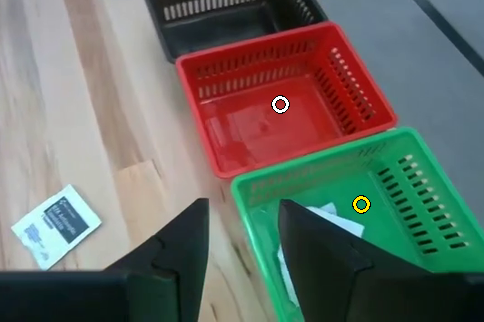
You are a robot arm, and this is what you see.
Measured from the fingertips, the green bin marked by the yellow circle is 190mm away.
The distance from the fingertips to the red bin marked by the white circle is 208mm.
